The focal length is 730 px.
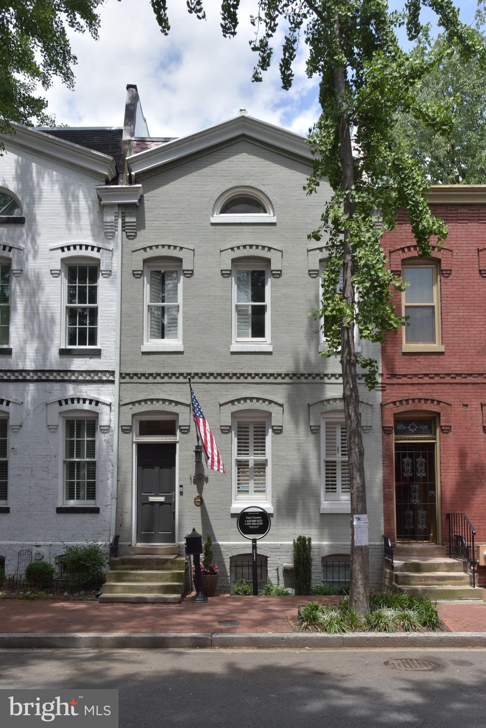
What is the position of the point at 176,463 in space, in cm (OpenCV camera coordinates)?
(-142, 212, 1562)

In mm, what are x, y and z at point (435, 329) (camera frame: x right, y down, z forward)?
(4222, -762, 15992)

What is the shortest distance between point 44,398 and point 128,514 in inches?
120

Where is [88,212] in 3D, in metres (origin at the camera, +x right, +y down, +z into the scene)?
(-3.38, -3.34, 16.05)

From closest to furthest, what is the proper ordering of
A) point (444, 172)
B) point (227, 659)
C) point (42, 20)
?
point (227, 659) → point (42, 20) → point (444, 172)

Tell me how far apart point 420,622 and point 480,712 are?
3.60 m

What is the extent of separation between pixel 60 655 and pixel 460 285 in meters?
11.0

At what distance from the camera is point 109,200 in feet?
52.2

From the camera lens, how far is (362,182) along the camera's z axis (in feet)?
39.6

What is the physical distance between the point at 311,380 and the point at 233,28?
7.10m

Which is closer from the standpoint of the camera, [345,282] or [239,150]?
[345,282]

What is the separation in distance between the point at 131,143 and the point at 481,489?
1122 cm

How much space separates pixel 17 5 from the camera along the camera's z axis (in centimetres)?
1386

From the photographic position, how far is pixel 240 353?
15.8 meters

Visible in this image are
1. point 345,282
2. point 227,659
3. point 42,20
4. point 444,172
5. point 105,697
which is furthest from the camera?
point 444,172

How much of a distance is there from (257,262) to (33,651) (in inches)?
362

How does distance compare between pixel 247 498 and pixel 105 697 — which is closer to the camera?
pixel 105 697

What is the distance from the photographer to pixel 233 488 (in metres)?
15.6

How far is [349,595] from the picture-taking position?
36.8 ft

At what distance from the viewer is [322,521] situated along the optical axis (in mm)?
15414

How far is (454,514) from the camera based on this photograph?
15.4 metres

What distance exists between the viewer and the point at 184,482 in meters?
15.5

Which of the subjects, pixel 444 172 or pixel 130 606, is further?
pixel 444 172
